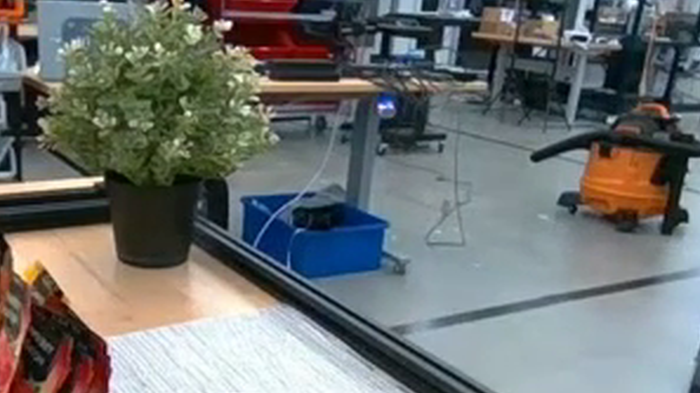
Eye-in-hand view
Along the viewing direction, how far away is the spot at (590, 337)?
about 9.2 ft

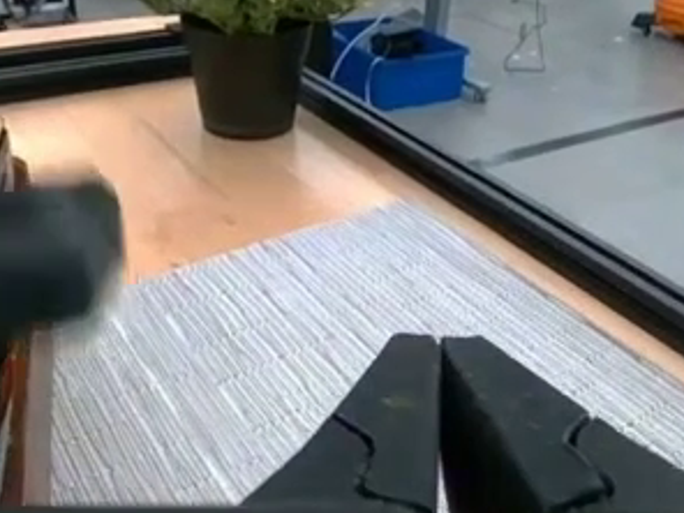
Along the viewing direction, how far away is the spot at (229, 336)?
about 1.1 ft

